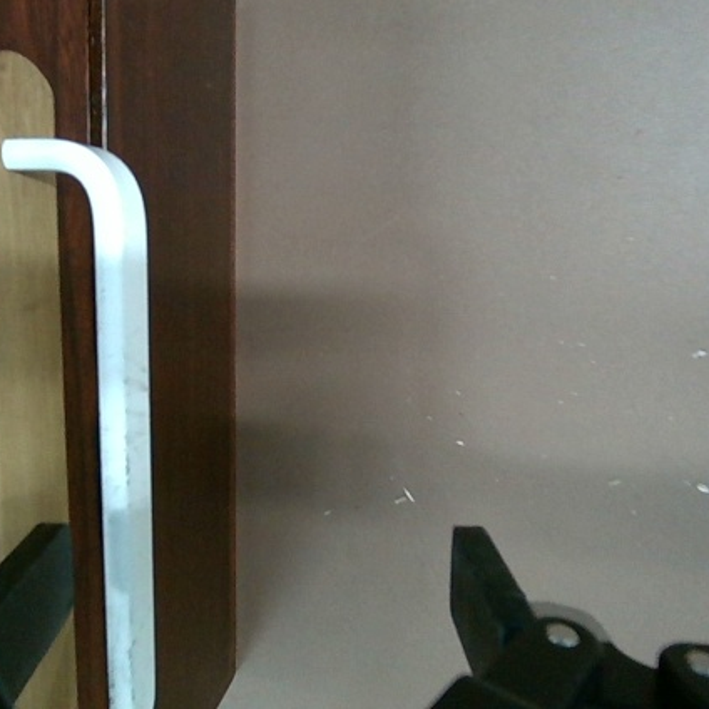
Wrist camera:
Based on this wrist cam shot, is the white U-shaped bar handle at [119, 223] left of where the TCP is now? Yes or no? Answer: yes
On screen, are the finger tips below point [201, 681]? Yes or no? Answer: no
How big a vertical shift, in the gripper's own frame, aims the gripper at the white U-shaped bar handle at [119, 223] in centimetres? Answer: up by 8.4 cm
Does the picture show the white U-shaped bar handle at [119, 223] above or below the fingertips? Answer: above
